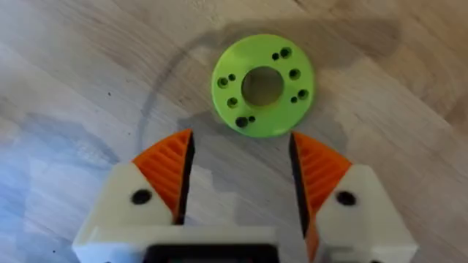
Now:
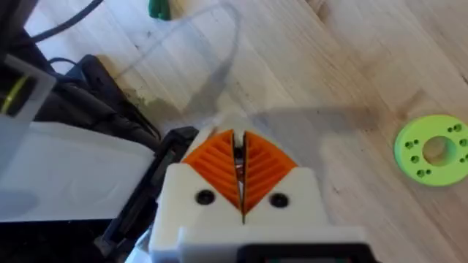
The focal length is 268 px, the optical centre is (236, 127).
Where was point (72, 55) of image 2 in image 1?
out of view
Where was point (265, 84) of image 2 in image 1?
[19, 76]
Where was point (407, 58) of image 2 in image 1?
out of view
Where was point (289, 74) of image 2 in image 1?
[44, 51]
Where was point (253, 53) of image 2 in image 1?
out of view
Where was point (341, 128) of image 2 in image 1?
[147, 106]
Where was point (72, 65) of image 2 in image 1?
out of view
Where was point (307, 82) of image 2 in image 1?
[73, 55]
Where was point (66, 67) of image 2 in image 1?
out of view
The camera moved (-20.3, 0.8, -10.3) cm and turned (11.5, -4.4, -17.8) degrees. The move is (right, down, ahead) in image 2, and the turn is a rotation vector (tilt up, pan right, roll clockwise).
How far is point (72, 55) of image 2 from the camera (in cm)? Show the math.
In image 1: out of view, so can't triangulate
Depth by eye ≈ 41.2 cm
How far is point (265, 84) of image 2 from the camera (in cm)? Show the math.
In image 1: (19, 76)
Lens distortion: small
With the camera's turn undone = (19, 76) rotated by (-11.5, 4.4, 17.8) degrees = (74, 76)
Parallax in x = 74 - 265 = -191 px
Pixels from centre = 74 - 236 = -162 px
Depth = (focal length * move right - pixels from centre * move ahead) / parallax = (268 * (-20.3) - (-162) * (-10.3)) / (-191) = (-5440.4 - 1668.6) / (-191) = -7109 / (-191) = 37.2 cm
